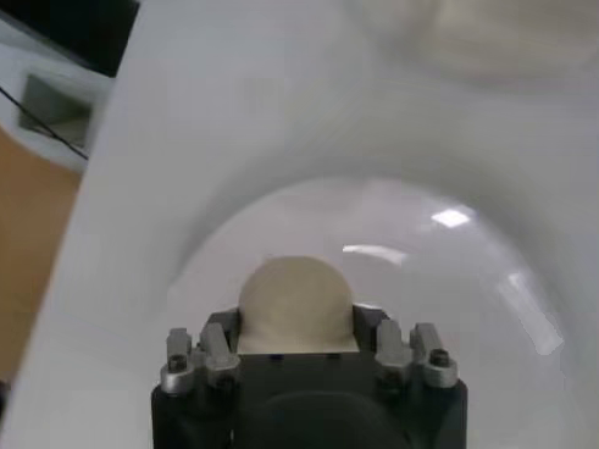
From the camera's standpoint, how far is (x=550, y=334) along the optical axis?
1.006 feet

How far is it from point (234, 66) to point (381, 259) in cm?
20.3

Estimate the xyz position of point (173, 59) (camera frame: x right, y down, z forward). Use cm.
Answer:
(-10.8, -14.2, 34.4)

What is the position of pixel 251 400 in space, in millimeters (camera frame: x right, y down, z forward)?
(-17, 62, 139)

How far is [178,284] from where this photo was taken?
30.6cm

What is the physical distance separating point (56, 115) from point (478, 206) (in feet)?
3.280

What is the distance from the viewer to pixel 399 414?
137mm

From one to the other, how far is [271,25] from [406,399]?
1.027 ft

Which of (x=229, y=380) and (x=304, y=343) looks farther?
(x=304, y=343)

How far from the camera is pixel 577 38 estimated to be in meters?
0.332

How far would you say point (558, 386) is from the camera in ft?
1.007

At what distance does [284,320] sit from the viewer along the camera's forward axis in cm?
21.4

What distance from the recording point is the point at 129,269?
1.100 ft

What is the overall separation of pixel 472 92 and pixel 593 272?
0.177m

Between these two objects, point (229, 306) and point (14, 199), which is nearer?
point (229, 306)

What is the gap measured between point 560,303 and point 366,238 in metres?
0.168

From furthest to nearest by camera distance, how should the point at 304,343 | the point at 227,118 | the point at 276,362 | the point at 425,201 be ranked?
1. the point at 227,118
2. the point at 425,201
3. the point at 304,343
4. the point at 276,362

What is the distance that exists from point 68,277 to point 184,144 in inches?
5.94

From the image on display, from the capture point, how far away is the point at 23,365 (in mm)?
331

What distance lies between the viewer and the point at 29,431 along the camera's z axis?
0.328m

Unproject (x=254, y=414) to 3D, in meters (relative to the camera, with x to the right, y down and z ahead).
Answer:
(-0.015, 0.063, 0.132)

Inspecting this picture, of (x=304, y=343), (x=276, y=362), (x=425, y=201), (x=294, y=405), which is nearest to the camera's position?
(x=294, y=405)

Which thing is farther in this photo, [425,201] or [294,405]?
[425,201]
